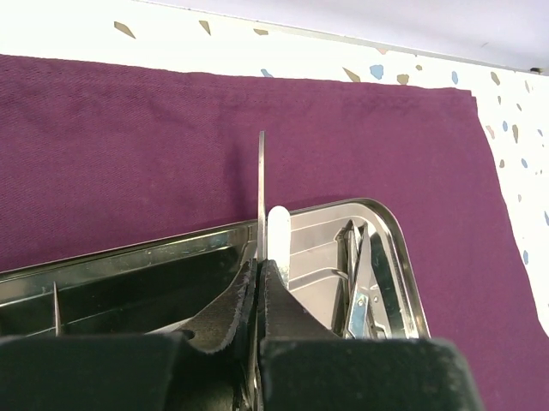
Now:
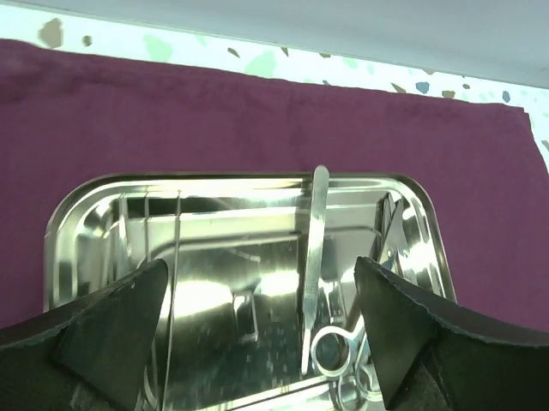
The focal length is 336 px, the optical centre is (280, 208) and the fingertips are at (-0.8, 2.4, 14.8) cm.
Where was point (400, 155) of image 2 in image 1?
[360, 167]
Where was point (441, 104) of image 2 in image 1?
[398, 94]
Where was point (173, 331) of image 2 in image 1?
out of view
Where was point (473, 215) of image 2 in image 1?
[435, 226]
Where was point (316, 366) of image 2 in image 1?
out of view
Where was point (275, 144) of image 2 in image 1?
[204, 177]
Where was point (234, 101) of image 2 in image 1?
[134, 116]
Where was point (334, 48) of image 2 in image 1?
[271, 20]
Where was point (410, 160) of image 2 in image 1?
[371, 171]
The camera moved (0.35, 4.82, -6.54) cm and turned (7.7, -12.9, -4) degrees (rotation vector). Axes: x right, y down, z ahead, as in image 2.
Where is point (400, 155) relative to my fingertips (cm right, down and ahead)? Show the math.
In image 1: (360, 167)
Lens distortion: small
Corrected for the turn = (360, 167) rotated by (-7.7, 12.9, 4) degrees = (447, 220)
Parallax in y = 220 − 155 = 65 px
Pixels from centre = 220 − 208 = 12 px
Depth = (focal length × move down − pixels from centre × move ahead) / parallax = (336 × 4.82 − 12 × (-6.54)) / 65 = (1619.52 − (-78.48)) / 65 = 1698 / 65 = 26.1 cm
Right of the camera = (x − centre x) × depth / focal length = (400 − 280) × 26.1 / 336 = 9.3 cm
Down from the camera = (y − centre y) × depth / focal length = (155 − 208) × 26.1 / 336 = -4.1 cm
From the fingertips = (right, down, depth) − fingertips = (9.3, -4.1, 26.1) − (-0.8, 2.4, 14.8) = (10.1, -6.5, 11.3) cm
Between the fingers? no
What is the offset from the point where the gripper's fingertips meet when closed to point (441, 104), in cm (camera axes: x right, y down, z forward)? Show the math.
In image 1: (398, 94)
Lens distortion: small
Corrected for the turn = (398, 94) rotated by (-7.7, 12.9, 4) degrees = (493, 144)
Parallax in x = 493 − 441 = 52 px
Pixels from centre = 493 − 280 = 213 px
Depth = (focal length × move right − pixels from centre × move ahead) / parallax = (336 × 0.35 − 213 × (-6.54)) / 52 = (117.6 − (-1393.02)) / 52 = 1510.62 / 52 = 29.1 cm
Right of the camera ≈ 14.1 cm
Down from the camera ≈ -9.1 cm
From the fingertips = (right, down, depth) − fingertips = (14.1, -9.1, 29.1) − (-0.8, 2.4, 14.8) = (14.9, -11.5, 14.3) cm
Between the fingers? no
